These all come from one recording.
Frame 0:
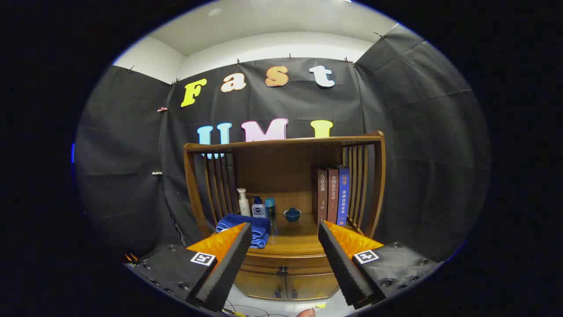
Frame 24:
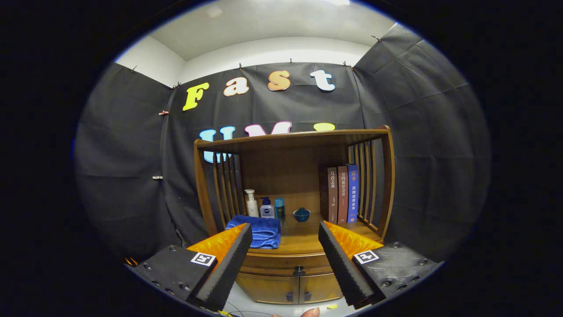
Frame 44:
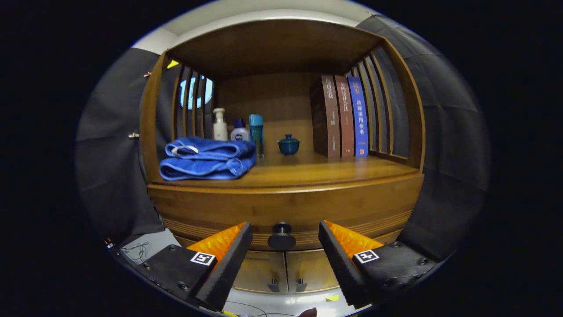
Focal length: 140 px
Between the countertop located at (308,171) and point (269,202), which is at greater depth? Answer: The countertop located at (308,171).
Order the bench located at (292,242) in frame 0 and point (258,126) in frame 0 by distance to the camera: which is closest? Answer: It looks like the bench located at (292,242) in frame 0 is nearer.
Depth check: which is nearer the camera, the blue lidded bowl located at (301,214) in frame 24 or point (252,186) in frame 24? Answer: That's the blue lidded bowl located at (301,214) in frame 24.
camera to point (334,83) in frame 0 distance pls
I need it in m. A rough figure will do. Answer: It's about 0.97 metres away.
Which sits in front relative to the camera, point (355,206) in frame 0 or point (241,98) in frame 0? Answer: Point (355,206) in frame 0 is the nearer one.
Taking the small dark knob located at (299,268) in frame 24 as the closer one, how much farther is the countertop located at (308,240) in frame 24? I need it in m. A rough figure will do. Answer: I'd say 0.09 metres.
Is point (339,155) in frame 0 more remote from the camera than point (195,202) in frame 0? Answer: Yes.
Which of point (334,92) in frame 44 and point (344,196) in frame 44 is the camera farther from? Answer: I think point (334,92) in frame 44.
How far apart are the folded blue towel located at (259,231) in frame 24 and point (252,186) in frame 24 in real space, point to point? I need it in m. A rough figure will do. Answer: ~0.32 metres
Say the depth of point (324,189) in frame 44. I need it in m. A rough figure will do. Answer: 0.18 metres, roughly.
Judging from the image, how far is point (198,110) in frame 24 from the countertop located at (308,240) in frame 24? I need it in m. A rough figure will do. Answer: It comes to 1.33 metres.
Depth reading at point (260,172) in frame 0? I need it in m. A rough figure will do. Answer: I'd say 0.68 metres.
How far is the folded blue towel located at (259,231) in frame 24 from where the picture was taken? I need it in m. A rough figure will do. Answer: Its depth is about 0.40 metres.
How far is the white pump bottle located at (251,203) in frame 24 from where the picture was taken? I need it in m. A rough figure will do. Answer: Maybe 0.56 metres.
